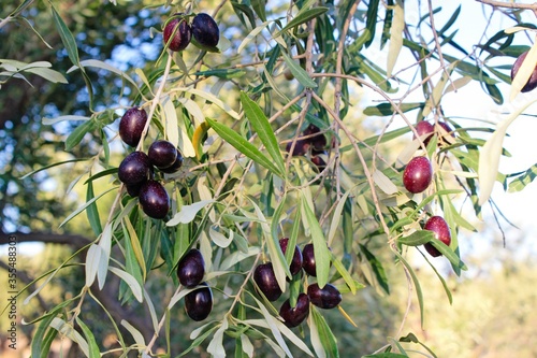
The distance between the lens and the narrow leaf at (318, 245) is 54.9 centimetres.
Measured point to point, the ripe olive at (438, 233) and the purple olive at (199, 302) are 14.5 centimetres apart.
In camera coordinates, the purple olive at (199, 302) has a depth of 57.1 centimetres.
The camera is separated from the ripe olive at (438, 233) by 55.9 centimetres.
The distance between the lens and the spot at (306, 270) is 59.5 centimetres.
